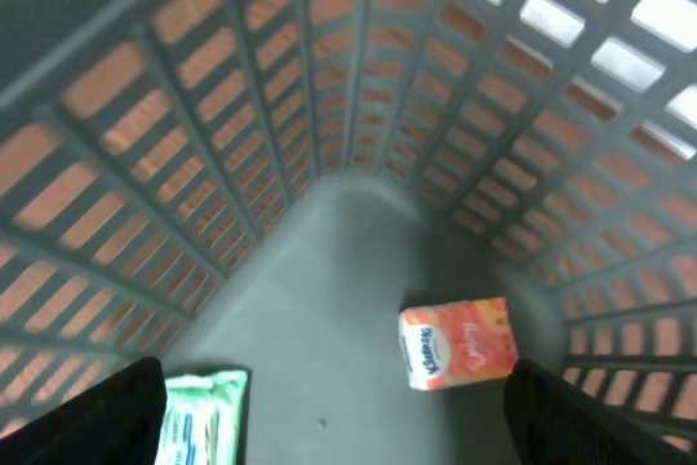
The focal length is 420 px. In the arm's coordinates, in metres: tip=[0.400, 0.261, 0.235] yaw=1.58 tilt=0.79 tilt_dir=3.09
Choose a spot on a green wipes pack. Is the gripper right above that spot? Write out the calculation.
Green wipes pack: at (203, 413)
Going straight down, the gripper lands at: (312, 379)
Gap right in the image ≈ -0.068 m
Gap up in the image ≈ -0.022 m
Image right, in the arm's axes = (cos(yaw), sin(yaw)) = (cos(1.58), sin(1.58)) = (-0.009, 1.000)
Image up, in the arm's axes = (-sin(yaw), cos(yaw)) = (-1.000, -0.009)
Move = gap right × image right + gap up × image up = -0.068 × (-0.009, 1.000) + (-0.022) × (-1.000, -0.009) = (0.023, -0.068) m
New position = tip + move = (0.400, 0.261) + (0.023, -0.068) = (0.423, 0.193) m
Length of the move = √(0.023² + (-0.068)²) = 0.072 m
Lined up (within 0.02 m)? 0.072 ≥ 0.02, so no
